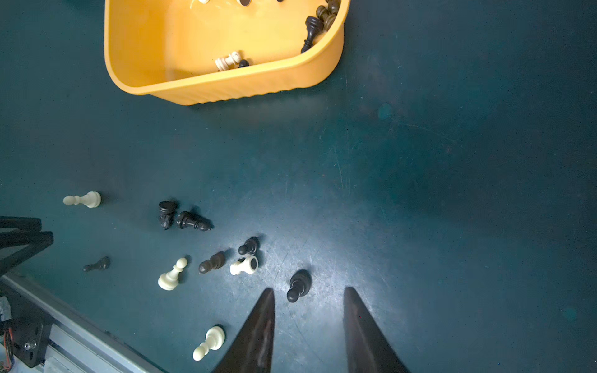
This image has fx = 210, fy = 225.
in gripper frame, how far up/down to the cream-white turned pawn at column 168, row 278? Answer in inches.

Down: 4.6 in

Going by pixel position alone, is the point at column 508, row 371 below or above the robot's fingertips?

Below

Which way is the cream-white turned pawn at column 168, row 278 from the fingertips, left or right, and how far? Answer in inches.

Left: 6.3 in

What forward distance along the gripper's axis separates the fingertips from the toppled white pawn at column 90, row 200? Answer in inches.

7.3 in

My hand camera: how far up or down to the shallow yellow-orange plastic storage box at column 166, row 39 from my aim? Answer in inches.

Up: 4.8 in

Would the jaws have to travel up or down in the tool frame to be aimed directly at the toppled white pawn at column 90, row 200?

Down

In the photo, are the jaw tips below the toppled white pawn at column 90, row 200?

Yes

